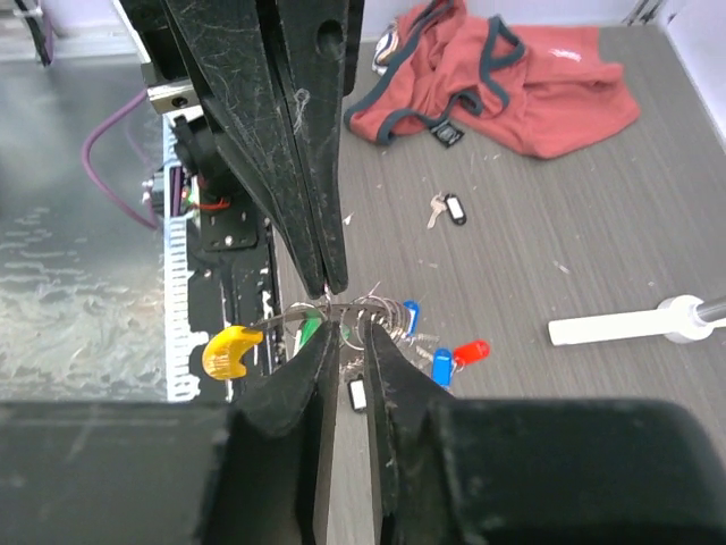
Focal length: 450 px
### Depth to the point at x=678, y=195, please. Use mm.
Around 644 mm.

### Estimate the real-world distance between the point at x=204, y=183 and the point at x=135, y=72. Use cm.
26.2 cm

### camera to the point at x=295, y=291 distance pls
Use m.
0.555 m from the camera.

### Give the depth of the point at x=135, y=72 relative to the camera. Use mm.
661 mm from the camera.

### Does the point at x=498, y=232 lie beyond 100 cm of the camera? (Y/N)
N

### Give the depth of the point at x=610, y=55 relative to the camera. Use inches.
That's 29.0 in.

